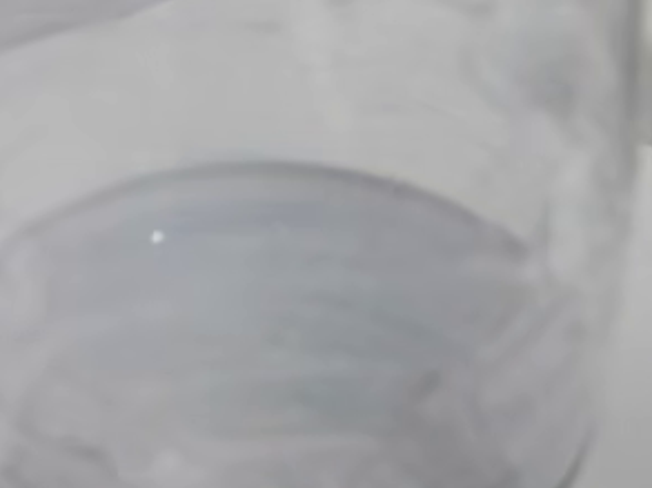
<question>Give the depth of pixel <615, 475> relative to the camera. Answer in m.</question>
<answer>Around 0.249 m.</answer>
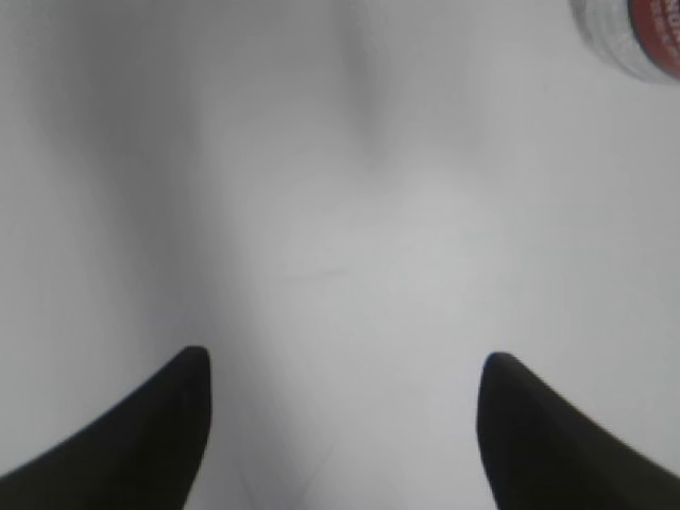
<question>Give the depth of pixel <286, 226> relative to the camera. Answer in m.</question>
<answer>Around 0.220 m.</answer>
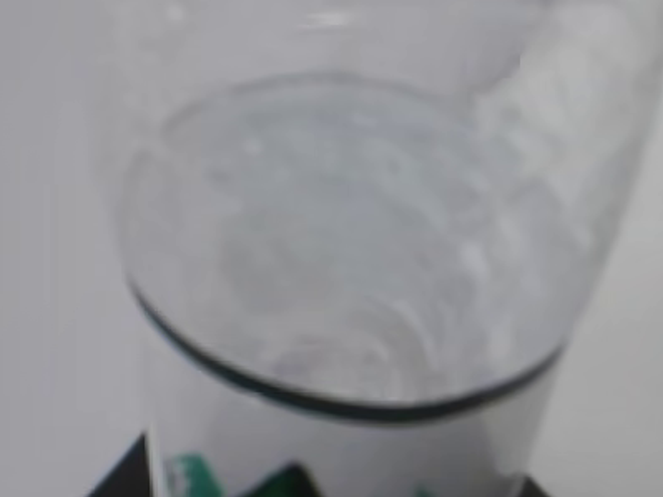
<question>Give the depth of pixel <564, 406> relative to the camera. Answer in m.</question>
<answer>Around 0.251 m.</answer>
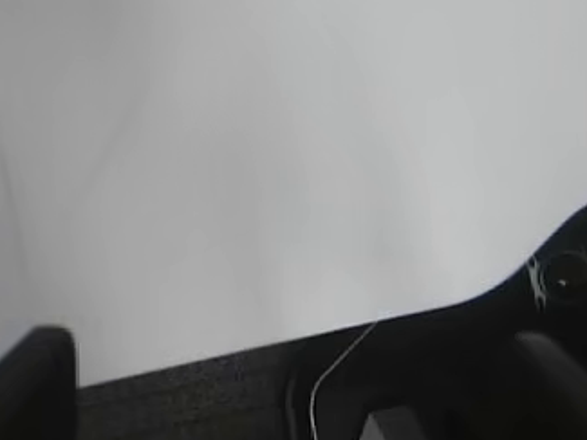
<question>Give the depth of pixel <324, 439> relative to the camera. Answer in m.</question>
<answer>Around 0.939 m.</answer>
